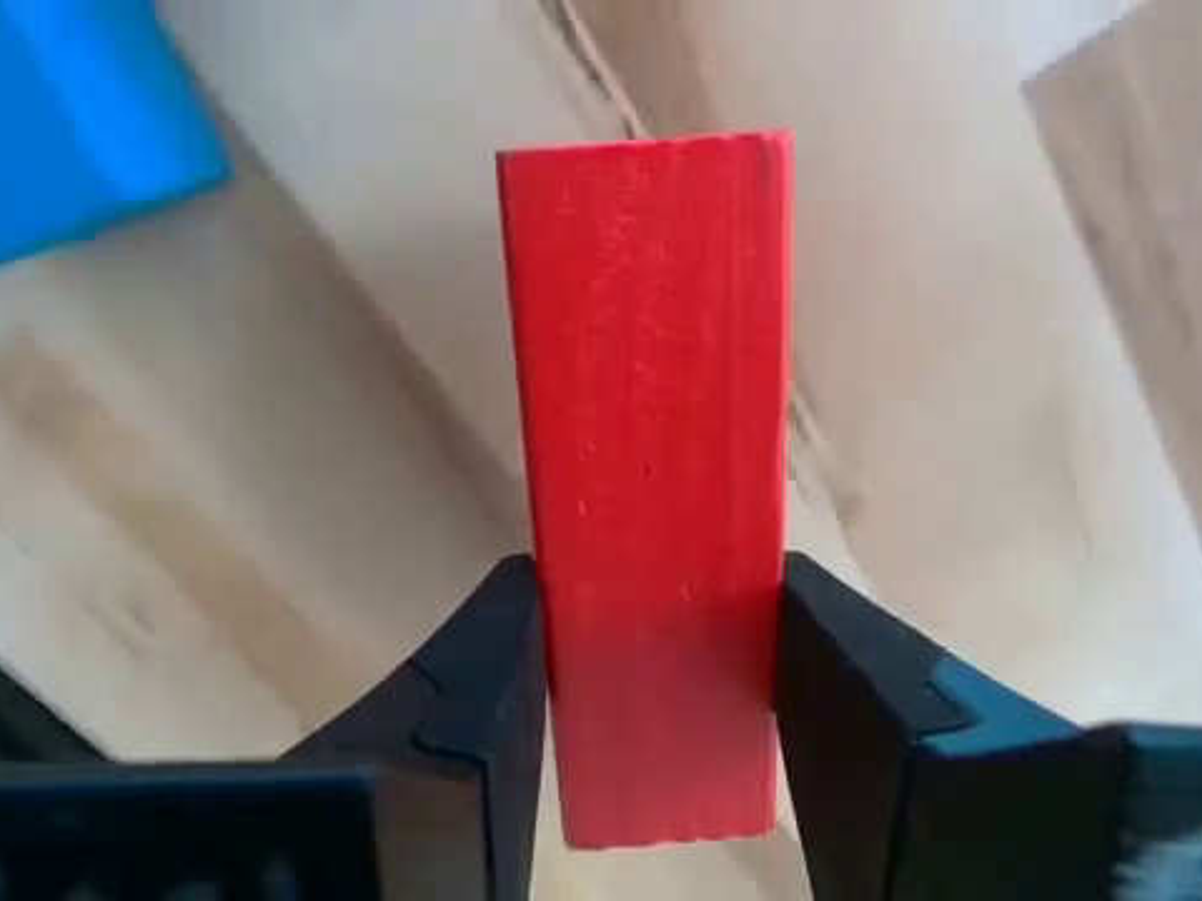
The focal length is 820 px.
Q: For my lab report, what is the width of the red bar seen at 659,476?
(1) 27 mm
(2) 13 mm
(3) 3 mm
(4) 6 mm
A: 1
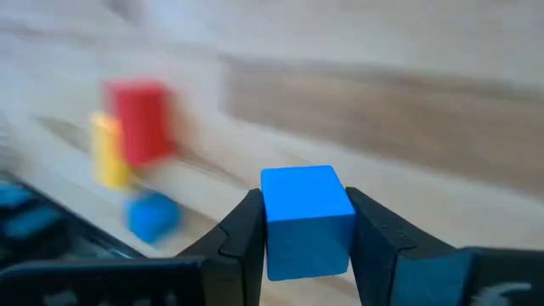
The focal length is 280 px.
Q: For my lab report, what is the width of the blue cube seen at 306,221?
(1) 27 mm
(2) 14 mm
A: 1
